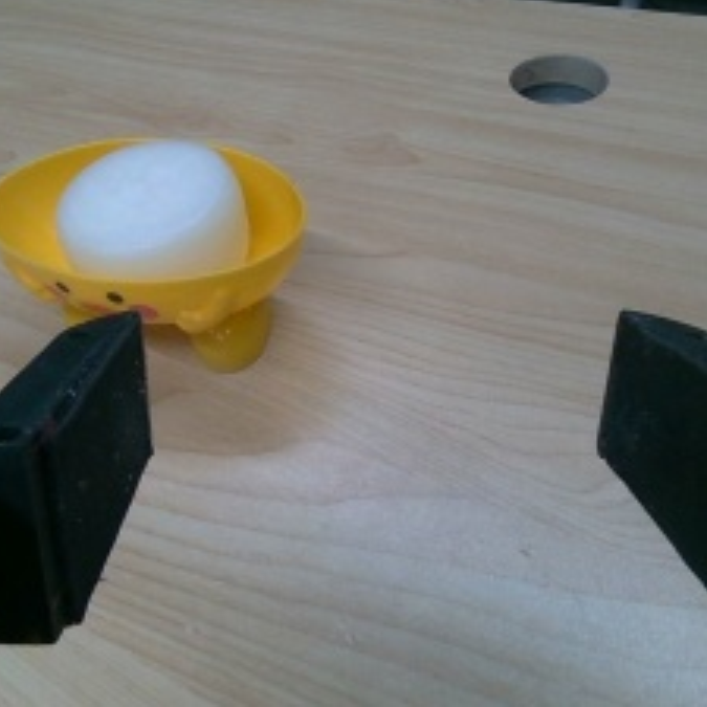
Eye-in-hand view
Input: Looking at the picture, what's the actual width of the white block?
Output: Around 2.5 inches.
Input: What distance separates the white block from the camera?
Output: Around 8.9 inches.
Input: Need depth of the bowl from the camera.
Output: Around 8.8 inches.
